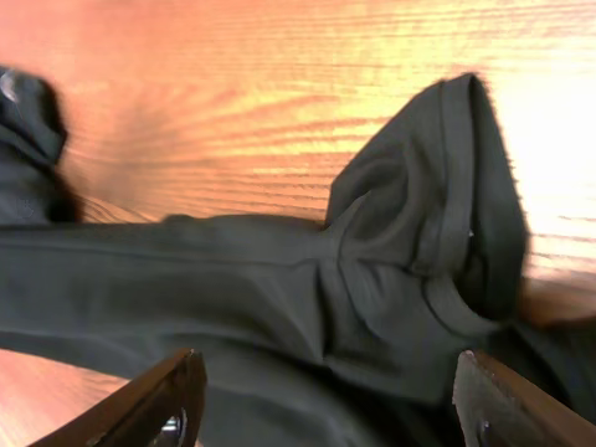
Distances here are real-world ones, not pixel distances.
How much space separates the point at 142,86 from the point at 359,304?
11.78 inches

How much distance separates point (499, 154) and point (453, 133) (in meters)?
0.026

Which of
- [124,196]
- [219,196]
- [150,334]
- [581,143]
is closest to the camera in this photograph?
[581,143]

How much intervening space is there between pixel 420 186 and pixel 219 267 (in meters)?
0.158

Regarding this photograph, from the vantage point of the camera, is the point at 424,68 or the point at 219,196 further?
the point at 219,196

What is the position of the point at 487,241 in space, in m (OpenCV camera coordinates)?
(0.099, 0.009, 0.204)

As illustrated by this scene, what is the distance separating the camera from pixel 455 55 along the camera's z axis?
218 mm

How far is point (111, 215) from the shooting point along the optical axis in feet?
1.398

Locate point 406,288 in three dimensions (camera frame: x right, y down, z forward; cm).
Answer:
(6.1, 3.6, 21.9)

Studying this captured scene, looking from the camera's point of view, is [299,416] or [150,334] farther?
[150,334]

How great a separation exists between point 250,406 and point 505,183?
219 mm

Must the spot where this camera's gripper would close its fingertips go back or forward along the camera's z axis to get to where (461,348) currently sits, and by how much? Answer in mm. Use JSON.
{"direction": "forward", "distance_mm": 112}

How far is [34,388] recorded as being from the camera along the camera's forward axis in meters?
0.538

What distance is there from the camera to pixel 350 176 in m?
0.250

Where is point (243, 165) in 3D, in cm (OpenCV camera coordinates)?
(-4.1, -4.5, 31.4)

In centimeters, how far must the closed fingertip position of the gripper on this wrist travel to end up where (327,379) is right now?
17.3

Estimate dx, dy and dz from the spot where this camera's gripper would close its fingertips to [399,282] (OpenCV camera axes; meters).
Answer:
(0.049, -0.002, 0.127)

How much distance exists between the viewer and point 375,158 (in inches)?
9.45

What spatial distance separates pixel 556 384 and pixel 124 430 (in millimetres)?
188

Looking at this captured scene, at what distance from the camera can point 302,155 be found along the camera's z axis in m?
0.281

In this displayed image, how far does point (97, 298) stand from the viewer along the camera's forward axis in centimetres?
30.7

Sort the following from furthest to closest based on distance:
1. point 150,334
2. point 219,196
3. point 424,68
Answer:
point 219,196 > point 150,334 > point 424,68

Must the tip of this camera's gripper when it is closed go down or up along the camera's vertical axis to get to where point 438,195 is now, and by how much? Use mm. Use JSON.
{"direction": "up", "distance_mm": 50}

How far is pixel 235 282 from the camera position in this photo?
293mm

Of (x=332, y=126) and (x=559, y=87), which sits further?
(x=332, y=126)

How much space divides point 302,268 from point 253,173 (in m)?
0.087

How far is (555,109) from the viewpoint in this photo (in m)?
0.188
